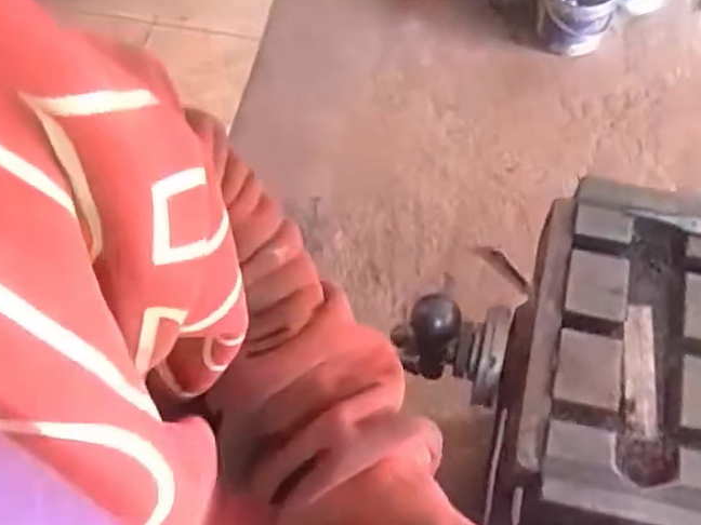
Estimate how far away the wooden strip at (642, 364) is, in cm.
52.5
